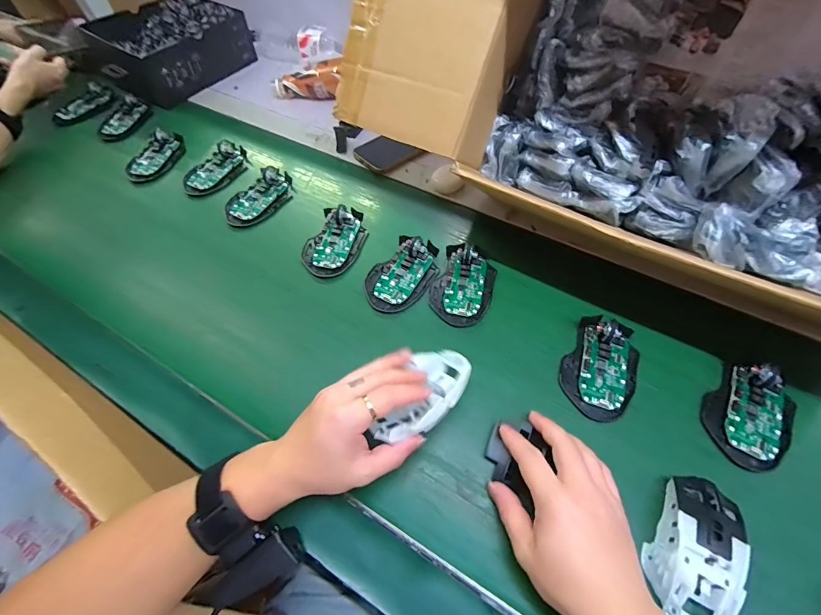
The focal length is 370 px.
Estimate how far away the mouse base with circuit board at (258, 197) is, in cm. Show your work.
Opposite edges: (230, 226), (287, 171)
Physical size ~ 11.6 cm
Size in the image = sqrt((287 - 230)**2 + (226 - 171)**2) = 79 px
Depth = focal length * physical size / size in the image = 370 * 11.6 / 79 = 54.3 cm
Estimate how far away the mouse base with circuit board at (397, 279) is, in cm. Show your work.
Opposite edges: (431, 242), (373, 309)
Physical size ~ 11.1 cm
Size in the image = sqrt((431 - 373)**2 + (309 - 242)**2) = 89 px
Depth = focal length * physical size / size in the image = 370 * 11.1 / 89 = 46.1 cm
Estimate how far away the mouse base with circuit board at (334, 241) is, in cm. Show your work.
Opposite edges: (354, 208), (316, 277)
Physical size ~ 10.6 cm
Size in the image = sqrt((354 - 316)**2 + (277 - 208)**2) = 79 px
Depth = focal length * physical size / size in the image = 370 * 10.6 / 79 = 49.6 cm
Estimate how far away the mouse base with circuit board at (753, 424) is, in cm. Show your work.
Opposite edges: (748, 364), (749, 471)
Physical size ~ 10.5 cm
Size in the image = sqrt((749 - 748)**2 + (471 - 364)**2) = 107 px
Depth = focal length * physical size / size in the image = 370 * 10.5 / 107 = 36.3 cm
